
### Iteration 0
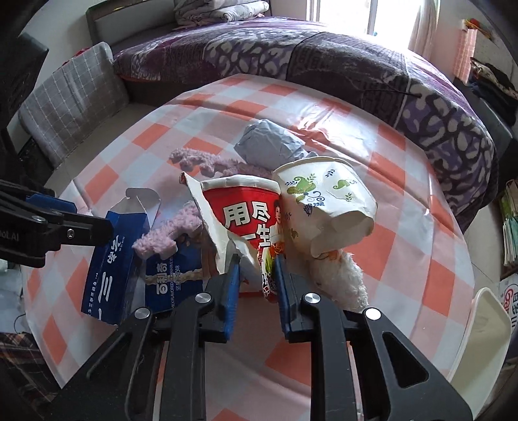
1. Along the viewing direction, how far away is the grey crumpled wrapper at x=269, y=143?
187 mm
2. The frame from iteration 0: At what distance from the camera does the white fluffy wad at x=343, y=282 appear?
115 mm
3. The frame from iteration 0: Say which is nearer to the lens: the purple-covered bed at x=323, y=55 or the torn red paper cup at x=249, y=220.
The torn red paper cup

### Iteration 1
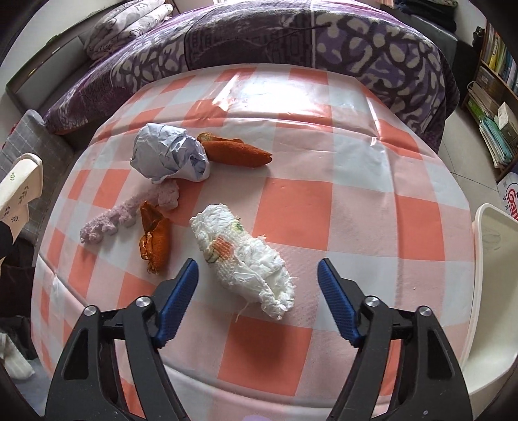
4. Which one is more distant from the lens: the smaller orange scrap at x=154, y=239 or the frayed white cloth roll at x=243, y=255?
The smaller orange scrap
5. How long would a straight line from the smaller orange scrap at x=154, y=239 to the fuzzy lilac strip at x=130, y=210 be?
59 mm
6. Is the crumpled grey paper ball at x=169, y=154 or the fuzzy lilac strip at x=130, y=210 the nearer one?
The crumpled grey paper ball
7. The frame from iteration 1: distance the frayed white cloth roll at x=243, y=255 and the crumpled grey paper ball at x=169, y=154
100 mm
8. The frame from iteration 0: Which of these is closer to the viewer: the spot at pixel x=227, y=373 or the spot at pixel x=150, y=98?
The spot at pixel x=227, y=373
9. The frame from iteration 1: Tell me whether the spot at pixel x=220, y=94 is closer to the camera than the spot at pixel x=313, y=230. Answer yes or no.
No
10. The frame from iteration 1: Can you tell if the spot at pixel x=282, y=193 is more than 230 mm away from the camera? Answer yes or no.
No
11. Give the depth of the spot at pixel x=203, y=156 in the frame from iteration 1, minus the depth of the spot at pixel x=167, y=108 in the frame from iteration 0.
-163 mm
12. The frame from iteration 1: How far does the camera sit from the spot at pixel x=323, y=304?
120 mm
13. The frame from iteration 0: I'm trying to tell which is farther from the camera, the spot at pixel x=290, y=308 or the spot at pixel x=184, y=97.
The spot at pixel x=184, y=97
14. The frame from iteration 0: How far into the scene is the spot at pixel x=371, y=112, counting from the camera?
321 mm
